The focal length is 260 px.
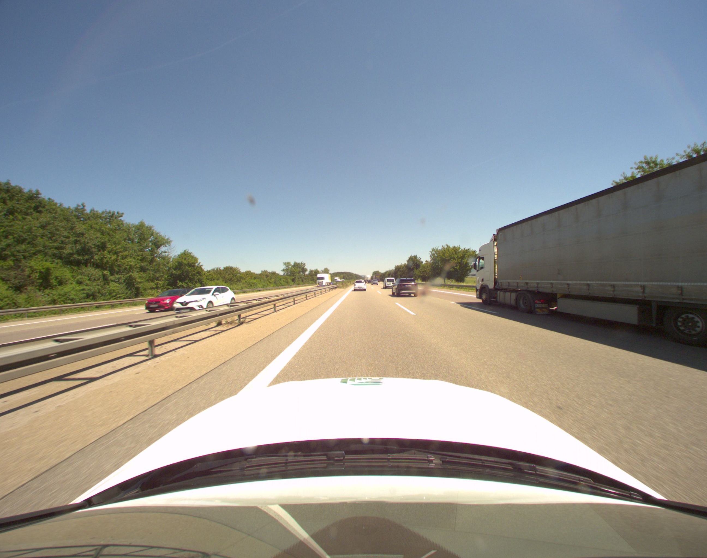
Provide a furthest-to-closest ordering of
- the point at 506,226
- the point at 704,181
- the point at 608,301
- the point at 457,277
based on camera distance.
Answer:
the point at 457,277, the point at 506,226, the point at 608,301, the point at 704,181

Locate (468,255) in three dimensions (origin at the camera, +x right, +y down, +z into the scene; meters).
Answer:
(21.06, -4.17, 50.81)

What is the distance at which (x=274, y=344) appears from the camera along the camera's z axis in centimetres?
632

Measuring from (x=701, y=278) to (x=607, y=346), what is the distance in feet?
7.64

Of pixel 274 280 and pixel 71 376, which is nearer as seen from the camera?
pixel 71 376

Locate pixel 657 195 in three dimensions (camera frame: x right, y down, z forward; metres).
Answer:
(7.20, -1.94, 6.37)

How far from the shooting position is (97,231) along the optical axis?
3131 cm

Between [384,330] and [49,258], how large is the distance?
3148cm

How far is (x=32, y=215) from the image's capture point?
98.2ft

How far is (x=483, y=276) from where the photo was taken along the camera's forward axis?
15517 millimetres

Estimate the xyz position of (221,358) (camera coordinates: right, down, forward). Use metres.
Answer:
(-2.74, 1.59, 5.29)

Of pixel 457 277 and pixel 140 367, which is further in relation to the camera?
pixel 457 277

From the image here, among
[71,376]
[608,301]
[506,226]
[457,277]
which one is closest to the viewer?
[71,376]

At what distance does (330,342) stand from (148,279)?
37519mm

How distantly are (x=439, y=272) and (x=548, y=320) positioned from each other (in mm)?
50718

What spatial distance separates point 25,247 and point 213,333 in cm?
2509

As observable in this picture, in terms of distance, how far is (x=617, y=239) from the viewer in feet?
24.2

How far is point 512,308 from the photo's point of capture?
43.3 feet

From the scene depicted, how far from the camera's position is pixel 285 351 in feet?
18.7

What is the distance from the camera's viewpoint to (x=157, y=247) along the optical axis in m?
49.7

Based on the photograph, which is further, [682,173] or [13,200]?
[13,200]

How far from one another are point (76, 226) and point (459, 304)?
3620 cm

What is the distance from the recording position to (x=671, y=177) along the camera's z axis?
6.07 meters
